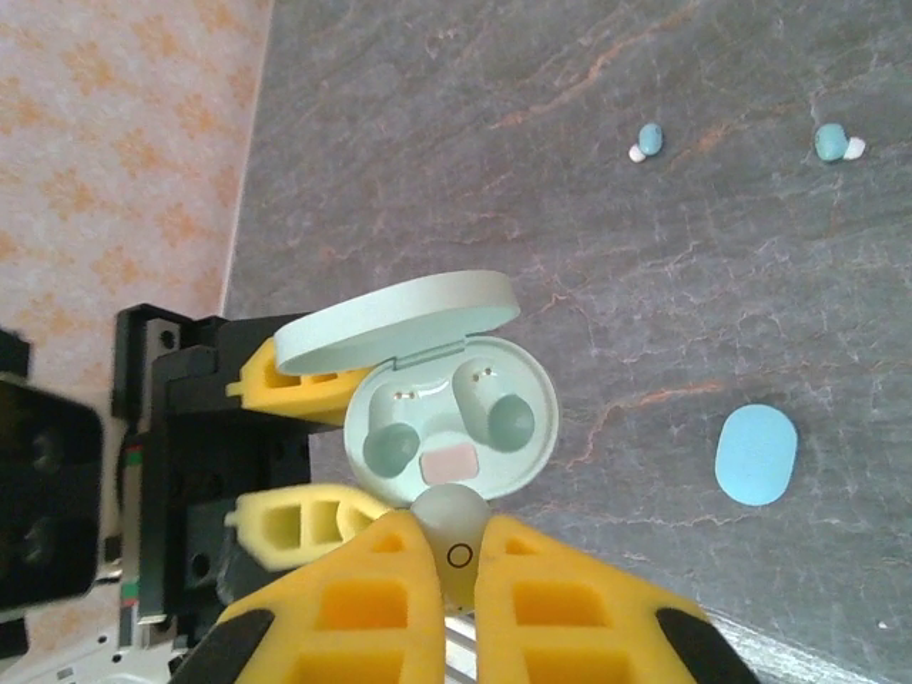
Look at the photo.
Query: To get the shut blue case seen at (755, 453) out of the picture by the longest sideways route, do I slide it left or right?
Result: left
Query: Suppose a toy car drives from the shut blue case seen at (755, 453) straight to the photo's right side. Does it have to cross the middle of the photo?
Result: no
